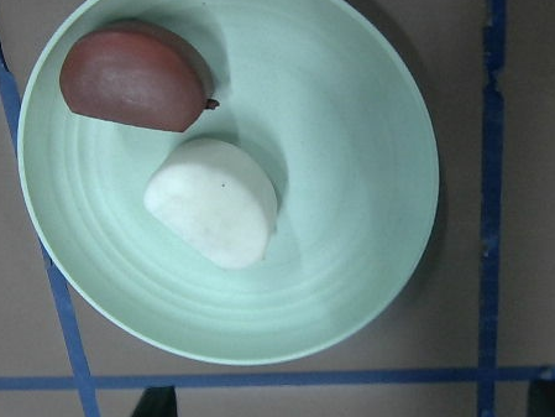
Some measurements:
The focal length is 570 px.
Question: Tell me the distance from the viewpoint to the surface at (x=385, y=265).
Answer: The camera is 28.6 cm from the surface at (x=385, y=265).

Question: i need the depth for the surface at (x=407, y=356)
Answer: 32.6 cm.

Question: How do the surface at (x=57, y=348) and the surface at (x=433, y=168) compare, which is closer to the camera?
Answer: The surface at (x=433, y=168) is the nearer one.

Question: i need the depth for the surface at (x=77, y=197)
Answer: Somewhere near 29.7 cm.

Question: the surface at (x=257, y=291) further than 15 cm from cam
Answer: Yes.

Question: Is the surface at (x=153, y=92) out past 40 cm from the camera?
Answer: No.

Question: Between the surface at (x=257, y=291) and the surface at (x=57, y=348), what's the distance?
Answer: Around 13.3 cm.

